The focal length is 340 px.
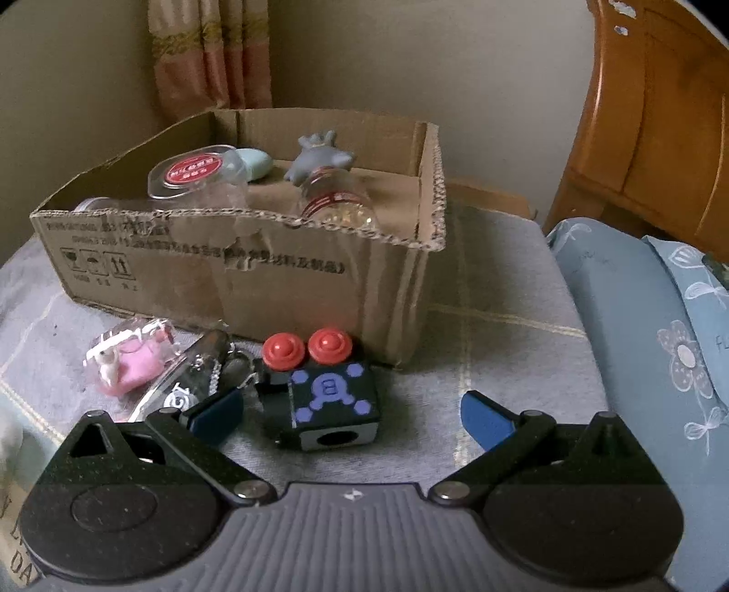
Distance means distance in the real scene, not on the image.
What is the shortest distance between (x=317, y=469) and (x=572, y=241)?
0.603m

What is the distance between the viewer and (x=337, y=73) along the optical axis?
699mm

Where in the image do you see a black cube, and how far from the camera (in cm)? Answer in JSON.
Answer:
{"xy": [326, 408], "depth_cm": 12.7}

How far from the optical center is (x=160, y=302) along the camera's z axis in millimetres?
167

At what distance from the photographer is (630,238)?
51.9 centimetres

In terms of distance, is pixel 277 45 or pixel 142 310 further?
pixel 277 45

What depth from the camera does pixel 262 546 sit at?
0.041 metres

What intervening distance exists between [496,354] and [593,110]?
1.992 ft

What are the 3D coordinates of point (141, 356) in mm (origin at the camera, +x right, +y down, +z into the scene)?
(-102, 22, 139)

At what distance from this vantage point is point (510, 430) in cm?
9.0

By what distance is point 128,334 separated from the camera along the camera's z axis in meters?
0.143

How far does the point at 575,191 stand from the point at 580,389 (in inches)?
22.61

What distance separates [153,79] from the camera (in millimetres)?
501

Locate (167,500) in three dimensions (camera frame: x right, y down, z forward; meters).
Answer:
(-0.034, 0.034, 0.047)

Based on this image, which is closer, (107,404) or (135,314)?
(107,404)

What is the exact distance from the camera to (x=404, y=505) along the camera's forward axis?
0.052 meters

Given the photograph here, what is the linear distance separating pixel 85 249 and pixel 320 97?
805 mm

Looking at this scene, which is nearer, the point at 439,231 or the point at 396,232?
the point at 439,231
